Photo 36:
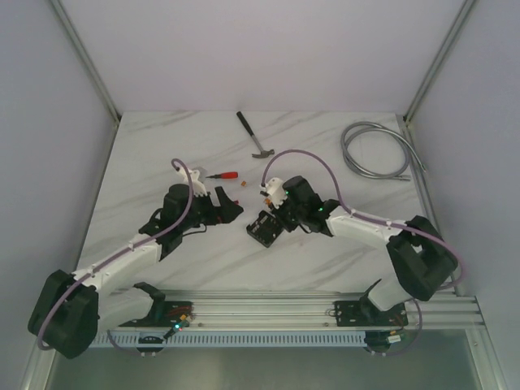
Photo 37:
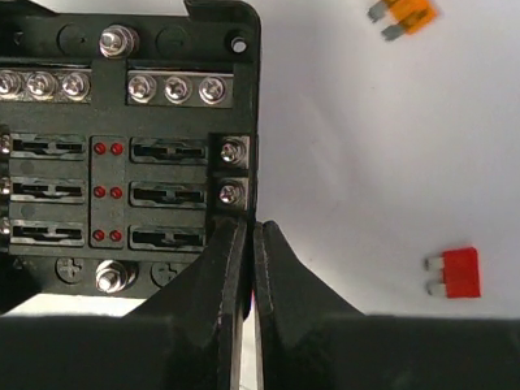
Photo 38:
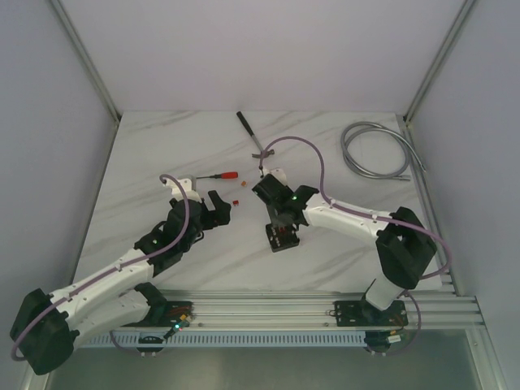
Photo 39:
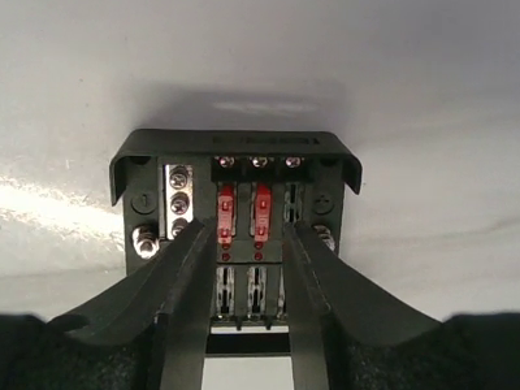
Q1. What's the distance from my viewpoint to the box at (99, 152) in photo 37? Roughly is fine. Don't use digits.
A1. Fourteen centimetres.

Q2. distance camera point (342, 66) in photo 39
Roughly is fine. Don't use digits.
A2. Twenty centimetres.

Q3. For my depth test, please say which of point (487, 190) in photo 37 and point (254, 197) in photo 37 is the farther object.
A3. Point (487, 190) in photo 37.

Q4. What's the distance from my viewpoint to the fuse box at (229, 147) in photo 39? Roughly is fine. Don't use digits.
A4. Nineteen centimetres.

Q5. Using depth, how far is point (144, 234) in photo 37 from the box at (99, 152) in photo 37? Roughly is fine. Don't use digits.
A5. Three centimetres.

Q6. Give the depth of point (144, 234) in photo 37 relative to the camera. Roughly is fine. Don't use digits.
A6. Fifteen centimetres.

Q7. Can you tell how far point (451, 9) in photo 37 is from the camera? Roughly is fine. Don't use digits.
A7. Eighteen centimetres.

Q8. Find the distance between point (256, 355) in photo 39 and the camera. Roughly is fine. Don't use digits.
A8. Twenty-one centimetres.

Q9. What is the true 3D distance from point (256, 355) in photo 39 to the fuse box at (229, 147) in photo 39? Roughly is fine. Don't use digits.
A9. Nine centimetres.

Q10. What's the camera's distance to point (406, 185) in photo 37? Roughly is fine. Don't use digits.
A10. Nineteen centimetres.

